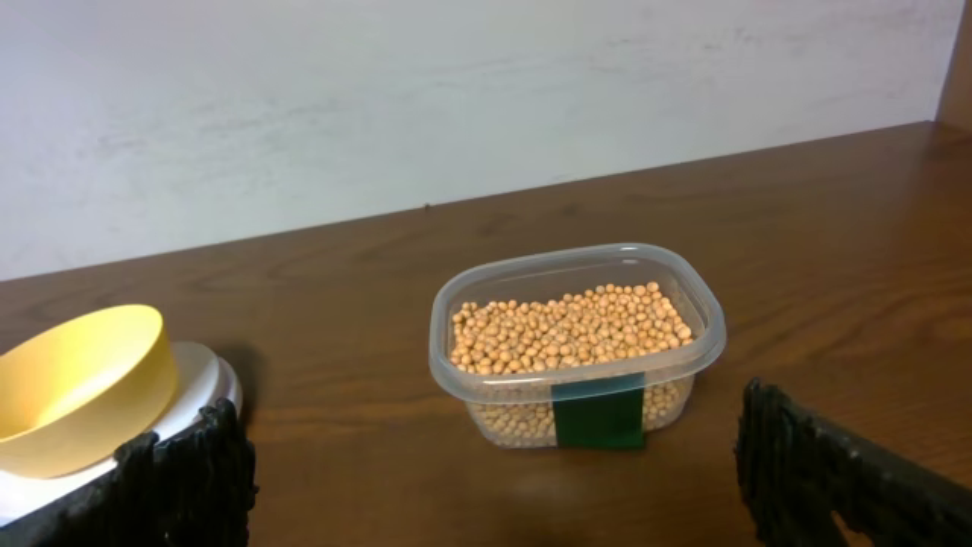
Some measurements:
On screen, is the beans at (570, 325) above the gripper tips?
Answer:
yes
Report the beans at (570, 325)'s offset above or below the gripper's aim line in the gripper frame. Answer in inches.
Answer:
3.3 inches down
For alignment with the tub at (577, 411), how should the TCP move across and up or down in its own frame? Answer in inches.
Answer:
2.0 inches right, then 4.0 inches down
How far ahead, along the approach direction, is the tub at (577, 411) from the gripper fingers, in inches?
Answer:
5.2 inches
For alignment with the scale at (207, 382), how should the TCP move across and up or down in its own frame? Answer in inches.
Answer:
7.4 inches left, then 5.4 inches down
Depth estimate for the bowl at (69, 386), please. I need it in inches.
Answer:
13.1 inches
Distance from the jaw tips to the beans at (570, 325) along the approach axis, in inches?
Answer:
7.3 inches
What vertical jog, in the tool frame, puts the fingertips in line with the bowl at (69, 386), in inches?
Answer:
5.5 inches down
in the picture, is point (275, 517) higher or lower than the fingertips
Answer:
lower
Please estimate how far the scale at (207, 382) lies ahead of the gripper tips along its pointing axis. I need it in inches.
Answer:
7.9 inches
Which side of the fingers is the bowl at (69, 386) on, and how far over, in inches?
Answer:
11.1 inches left
